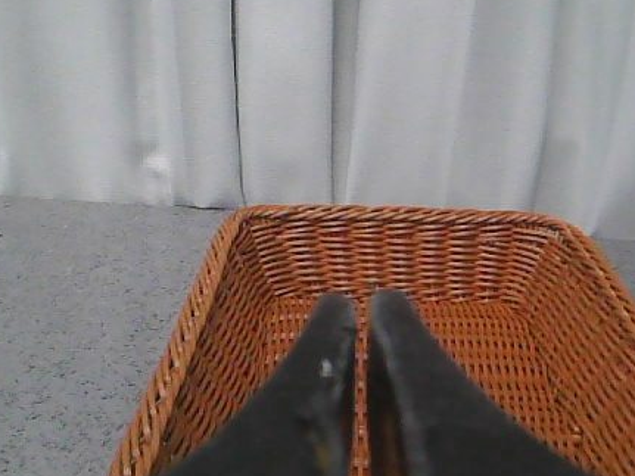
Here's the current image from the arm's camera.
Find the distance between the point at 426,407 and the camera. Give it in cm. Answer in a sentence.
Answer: From the viewpoint of this photo, the point at 426,407 is 7.7 cm away.
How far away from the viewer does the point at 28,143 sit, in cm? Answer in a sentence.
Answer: The depth at the point at 28,143 is 66.6 cm.
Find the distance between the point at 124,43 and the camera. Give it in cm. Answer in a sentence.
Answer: The point at 124,43 lies at roughly 61.7 cm from the camera.
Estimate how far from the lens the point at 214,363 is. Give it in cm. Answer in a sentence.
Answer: The camera is separated from the point at 214,363 by 37.7 cm.
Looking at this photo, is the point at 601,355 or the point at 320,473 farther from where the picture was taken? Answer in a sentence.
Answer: In terms of distance to the camera, between the point at 601,355 and the point at 320,473 the larger belongs to the point at 601,355.
